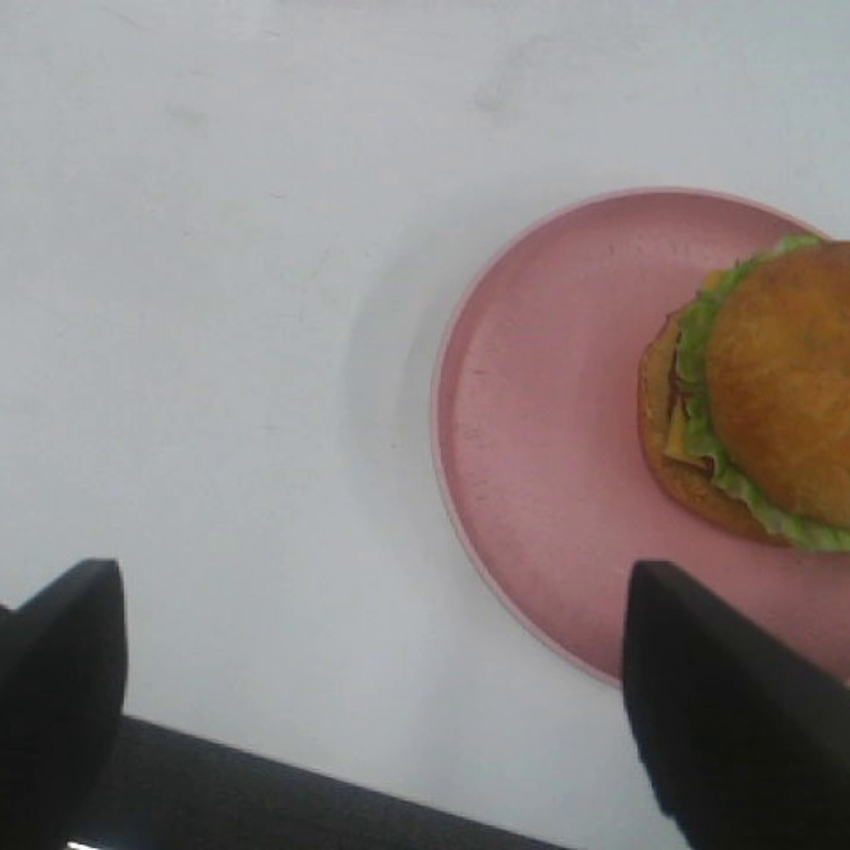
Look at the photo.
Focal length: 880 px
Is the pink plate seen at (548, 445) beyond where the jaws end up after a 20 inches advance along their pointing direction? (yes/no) no
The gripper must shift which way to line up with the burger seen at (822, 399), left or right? right
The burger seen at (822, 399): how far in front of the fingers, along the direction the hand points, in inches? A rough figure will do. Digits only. 6
